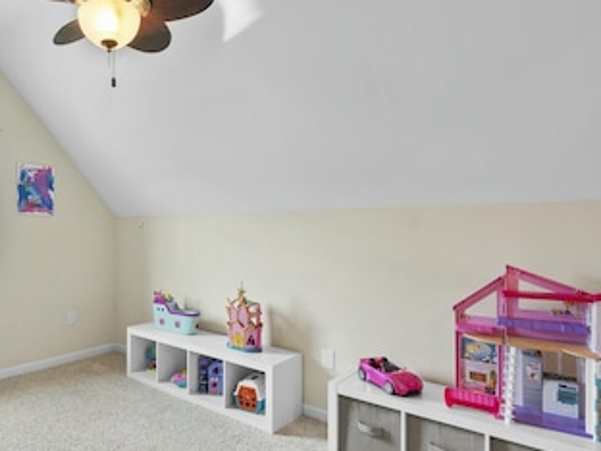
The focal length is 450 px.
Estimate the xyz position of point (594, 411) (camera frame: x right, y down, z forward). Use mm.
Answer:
(1085, 742, 2177)

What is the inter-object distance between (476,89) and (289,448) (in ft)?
6.60

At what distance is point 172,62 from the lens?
2490 millimetres

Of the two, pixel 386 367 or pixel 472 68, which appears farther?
pixel 386 367

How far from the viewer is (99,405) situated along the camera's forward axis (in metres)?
2.78

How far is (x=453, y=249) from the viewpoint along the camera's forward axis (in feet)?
8.89

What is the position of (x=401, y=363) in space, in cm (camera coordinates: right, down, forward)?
(50, 79, 281)

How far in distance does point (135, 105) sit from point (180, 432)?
83.0 inches

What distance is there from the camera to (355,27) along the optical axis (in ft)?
6.87

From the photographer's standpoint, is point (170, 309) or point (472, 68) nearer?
point (472, 68)

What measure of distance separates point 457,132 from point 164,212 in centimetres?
232

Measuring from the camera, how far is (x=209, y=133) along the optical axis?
284 cm

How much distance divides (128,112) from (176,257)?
51.4 inches

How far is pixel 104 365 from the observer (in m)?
3.61

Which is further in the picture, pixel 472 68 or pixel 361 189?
pixel 361 189

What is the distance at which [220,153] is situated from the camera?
294 centimetres

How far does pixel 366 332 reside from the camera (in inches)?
115

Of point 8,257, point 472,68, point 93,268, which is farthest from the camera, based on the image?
point 93,268

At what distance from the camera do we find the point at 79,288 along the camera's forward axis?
3.71 m

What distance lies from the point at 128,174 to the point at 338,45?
208 centimetres

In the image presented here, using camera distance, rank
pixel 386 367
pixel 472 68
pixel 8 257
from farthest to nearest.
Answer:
1. pixel 8 257
2. pixel 386 367
3. pixel 472 68

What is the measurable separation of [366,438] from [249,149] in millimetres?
1725

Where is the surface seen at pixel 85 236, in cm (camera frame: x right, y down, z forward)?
(-200, 10, 378)
